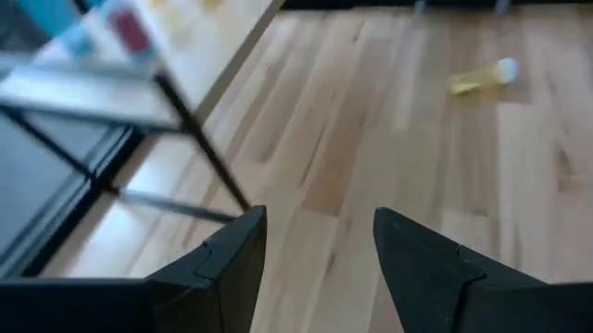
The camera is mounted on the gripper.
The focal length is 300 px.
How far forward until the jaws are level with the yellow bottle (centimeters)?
Roughly 24.1 centimetres.

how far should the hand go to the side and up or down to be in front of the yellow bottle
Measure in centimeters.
Right: 20.5 centimetres / up: 4.2 centimetres.

